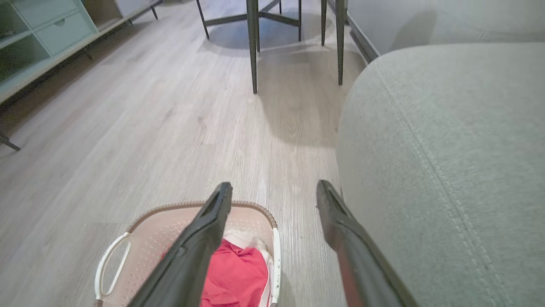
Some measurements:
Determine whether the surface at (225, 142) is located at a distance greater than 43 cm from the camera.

Yes.

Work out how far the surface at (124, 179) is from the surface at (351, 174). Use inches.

Approximately 28.4 in.

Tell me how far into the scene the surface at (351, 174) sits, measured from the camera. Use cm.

37.2 cm, roughly.

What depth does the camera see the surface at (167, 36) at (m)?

It's roughly 1.741 m from the lens.

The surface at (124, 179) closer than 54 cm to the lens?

No.

